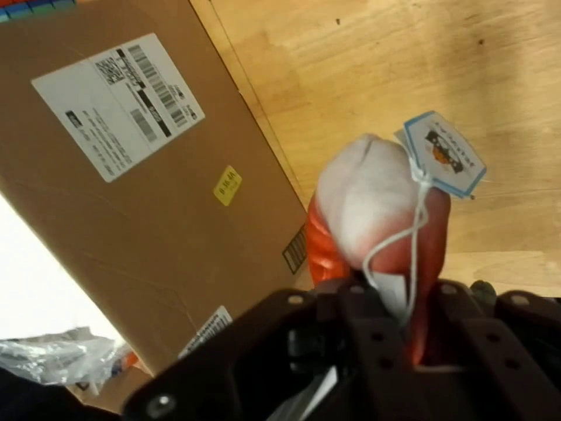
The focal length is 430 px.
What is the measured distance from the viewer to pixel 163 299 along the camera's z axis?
0.42m

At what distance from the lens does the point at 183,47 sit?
505 millimetres

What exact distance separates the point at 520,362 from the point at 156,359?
37.5 centimetres

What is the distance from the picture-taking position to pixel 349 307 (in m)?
0.12

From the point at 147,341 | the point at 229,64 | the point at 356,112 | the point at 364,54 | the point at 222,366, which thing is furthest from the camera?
the point at 229,64

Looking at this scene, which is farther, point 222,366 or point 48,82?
point 48,82

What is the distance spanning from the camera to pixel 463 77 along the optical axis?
0.42 meters

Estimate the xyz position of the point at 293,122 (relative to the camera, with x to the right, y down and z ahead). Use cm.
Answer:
(1.8, -11.5, 56.2)

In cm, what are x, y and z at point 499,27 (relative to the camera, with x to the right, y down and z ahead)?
(20.1, -16.7, 38.5)

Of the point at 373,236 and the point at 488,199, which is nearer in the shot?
the point at 373,236

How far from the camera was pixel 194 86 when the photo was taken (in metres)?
0.51

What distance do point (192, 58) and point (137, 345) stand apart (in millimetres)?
326

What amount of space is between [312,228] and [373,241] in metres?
0.03

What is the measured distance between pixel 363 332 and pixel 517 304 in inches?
1.94

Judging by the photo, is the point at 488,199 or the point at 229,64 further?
the point at 229,64

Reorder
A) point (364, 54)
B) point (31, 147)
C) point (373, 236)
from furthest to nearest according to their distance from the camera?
point (364, 54) → point (31, 147) → point (373, 236)

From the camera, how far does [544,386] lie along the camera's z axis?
7.8 cm

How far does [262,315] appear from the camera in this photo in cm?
11.2

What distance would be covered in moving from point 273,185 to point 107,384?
351 mm

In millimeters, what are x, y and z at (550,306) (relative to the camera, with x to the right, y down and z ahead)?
(75, 27, 115)

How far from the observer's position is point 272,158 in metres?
0.60

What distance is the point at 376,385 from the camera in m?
0.08

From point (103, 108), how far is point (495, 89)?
0.38 metres
